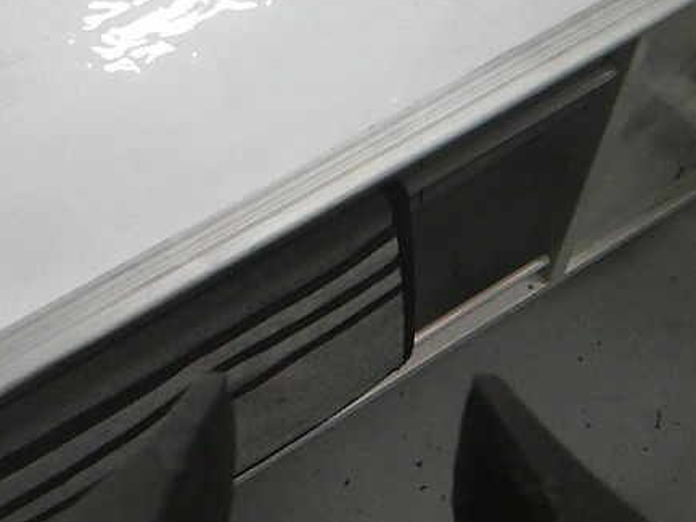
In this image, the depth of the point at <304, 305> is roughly 0.447 meters.
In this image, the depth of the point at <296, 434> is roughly 0.639 meters.
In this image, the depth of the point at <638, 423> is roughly 1.053 meters.
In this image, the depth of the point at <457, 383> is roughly 1.092 meters.
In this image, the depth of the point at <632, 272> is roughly 1.144 meters.
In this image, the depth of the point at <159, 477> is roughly 0.083 meters.
